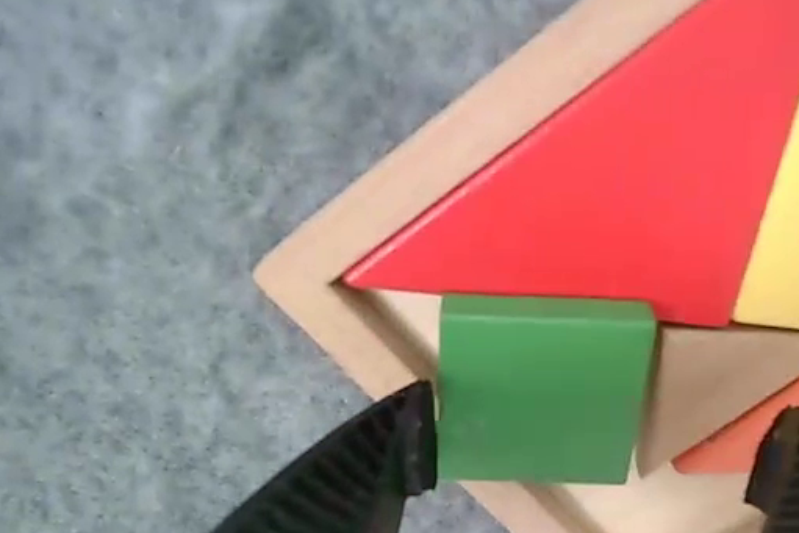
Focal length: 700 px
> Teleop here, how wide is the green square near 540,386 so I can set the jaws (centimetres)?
Something like 3.7 centimetres.
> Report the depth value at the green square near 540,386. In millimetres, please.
The camera is 122 millimetres from the green square near 540,386.
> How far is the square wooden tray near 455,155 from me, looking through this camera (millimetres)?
About 112 millimetres from the camera.
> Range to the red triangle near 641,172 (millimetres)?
Close to 113 millimetres.
